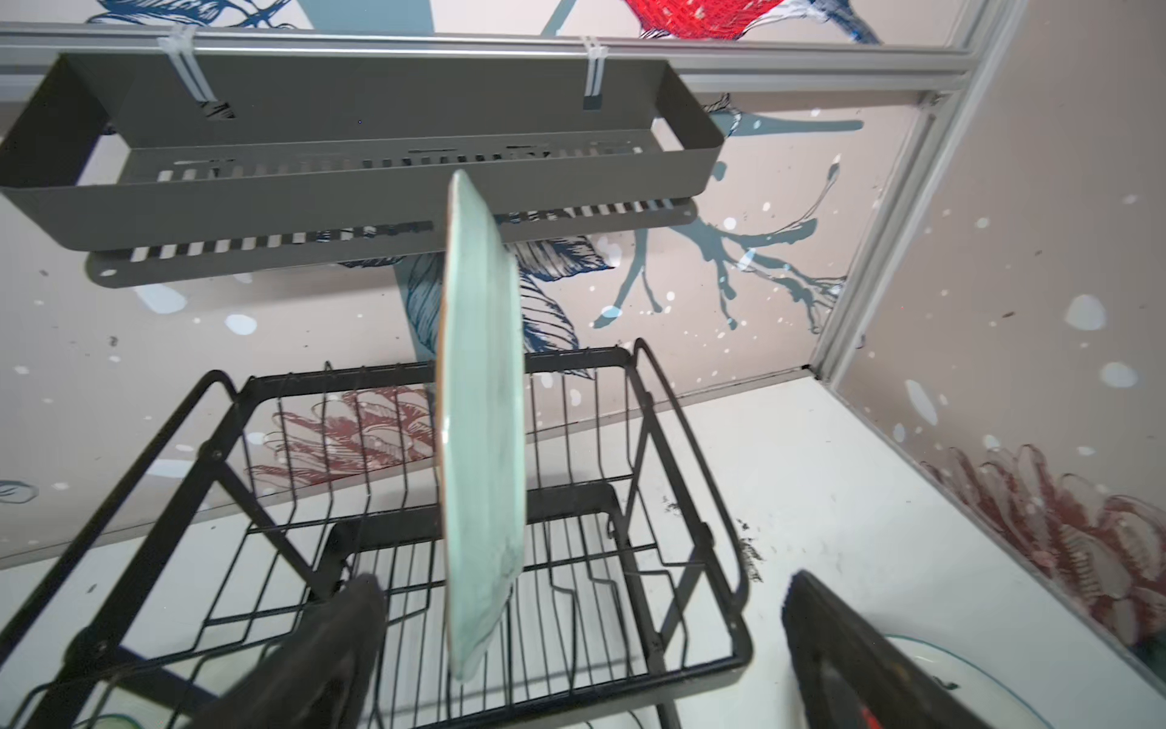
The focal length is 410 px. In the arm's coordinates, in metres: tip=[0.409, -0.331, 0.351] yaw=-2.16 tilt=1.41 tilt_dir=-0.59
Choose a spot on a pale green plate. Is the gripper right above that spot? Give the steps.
Pale green plate: at (482, 410)
Where the gripper would land: (568, 724)
Error right in the picture ≈ -0.026 m
Error up in the picture ≈ 0.038 m
Picture right, in the arm's axes = (cos(yaw), sin(yaw)) = (cos(-2.16), sin(-2.16)) = (-0.556, -0.831)
Picture up, in the arm's axes = (-sin(yaw), cos(yaw)) = (0.831, -0.556)
Move = error right · picture right + error up · picture up = -0.026 · (-0.556, -0.831) + 0.038 · (0.831, -0.556) = (0.046, 0.000) m
New position = tip + move = (0.409, -0.331) + (0.046, 0.000) = (0.455, -0.331) m
Length of the move = √(0.046² + 0.000²) = 0.046 m
Lined up (within 0.02 m)? 0.046 ≥ 0.02, so no
